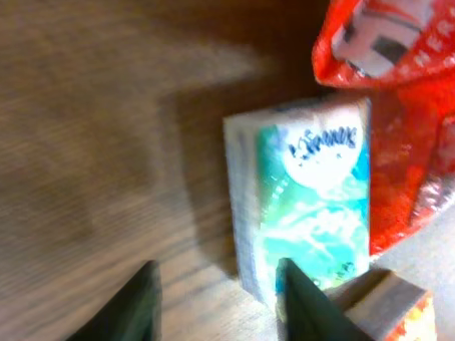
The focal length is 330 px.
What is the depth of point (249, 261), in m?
0.121
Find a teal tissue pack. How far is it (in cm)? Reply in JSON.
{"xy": [297, 144], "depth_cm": 10.2}
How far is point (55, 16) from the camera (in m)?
0.087
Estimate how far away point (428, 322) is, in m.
0.181
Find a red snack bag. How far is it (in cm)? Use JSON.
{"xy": [419, 43], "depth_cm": 8.4}
